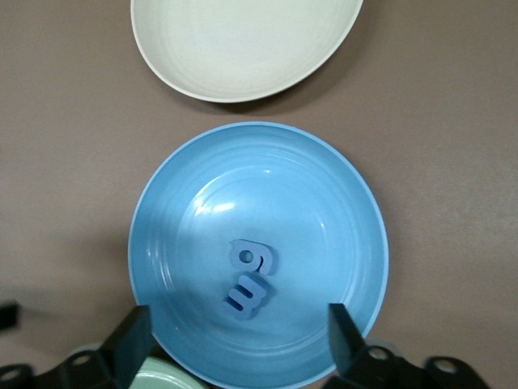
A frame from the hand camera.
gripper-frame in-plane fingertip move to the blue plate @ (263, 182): 0.6 in right / 2.3 in up
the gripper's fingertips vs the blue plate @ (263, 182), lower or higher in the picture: lower
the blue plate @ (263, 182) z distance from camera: 10.1 in
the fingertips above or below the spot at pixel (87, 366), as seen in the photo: above
